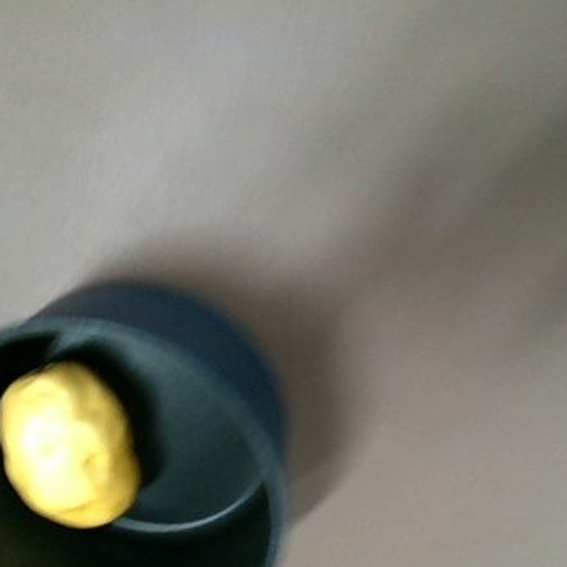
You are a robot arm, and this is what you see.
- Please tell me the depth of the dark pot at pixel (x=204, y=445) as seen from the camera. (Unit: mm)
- Its depth is about 355 millimeters.
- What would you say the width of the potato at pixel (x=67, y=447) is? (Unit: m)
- About 0.062 meters, judging by the image.
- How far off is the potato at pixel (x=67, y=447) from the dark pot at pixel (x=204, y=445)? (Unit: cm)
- Roughly 8.4 centimeters in a straight line.
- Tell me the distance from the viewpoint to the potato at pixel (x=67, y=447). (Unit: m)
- 0.296 meters from the camera.
